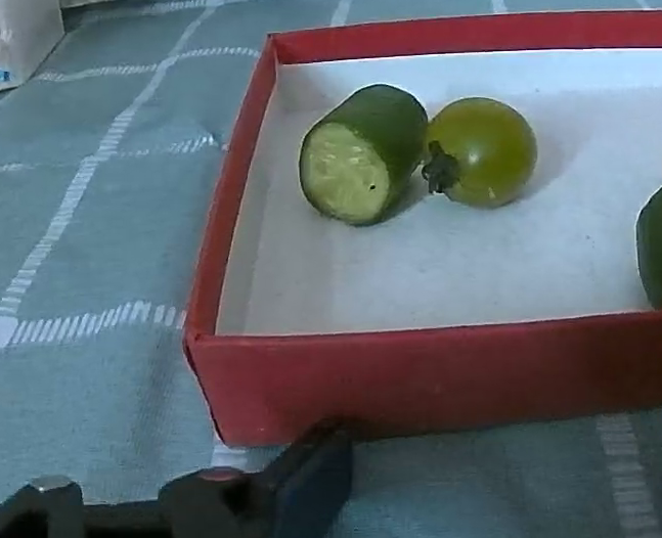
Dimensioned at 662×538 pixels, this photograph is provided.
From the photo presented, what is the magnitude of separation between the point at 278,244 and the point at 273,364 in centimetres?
8.6

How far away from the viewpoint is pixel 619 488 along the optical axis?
151mm

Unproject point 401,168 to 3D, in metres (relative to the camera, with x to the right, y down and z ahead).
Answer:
(0.021, -0.031, 0.232)

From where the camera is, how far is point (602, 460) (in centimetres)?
15.8

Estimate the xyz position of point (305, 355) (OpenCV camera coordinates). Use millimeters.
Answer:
(-5, 17, 154)

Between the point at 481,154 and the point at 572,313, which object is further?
the point at 481,154

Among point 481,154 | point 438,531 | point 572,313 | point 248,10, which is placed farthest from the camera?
point 248,10

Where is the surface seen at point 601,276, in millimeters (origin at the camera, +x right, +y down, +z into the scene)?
(76, 2, 207)

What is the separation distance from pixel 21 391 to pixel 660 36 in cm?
28.1

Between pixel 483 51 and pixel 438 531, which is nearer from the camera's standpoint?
pixel 438 531

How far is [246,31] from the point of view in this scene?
41.5 centimetres

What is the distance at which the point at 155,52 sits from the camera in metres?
0.408

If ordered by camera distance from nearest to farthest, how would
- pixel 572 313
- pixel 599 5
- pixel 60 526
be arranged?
1. pixel 60 526
2. pixel 572 313
3. pixel 599 5

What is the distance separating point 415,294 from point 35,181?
0.582 feet

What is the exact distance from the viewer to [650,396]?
16.4cm

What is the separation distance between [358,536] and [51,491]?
0.074 metres

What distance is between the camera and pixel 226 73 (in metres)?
0.367

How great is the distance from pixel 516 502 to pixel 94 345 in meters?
0.126

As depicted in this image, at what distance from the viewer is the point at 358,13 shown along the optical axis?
0.423m

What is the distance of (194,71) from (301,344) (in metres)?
0.257

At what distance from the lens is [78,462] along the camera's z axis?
17.9cm

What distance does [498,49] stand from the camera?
11.99 inches

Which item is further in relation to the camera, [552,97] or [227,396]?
[552,97]
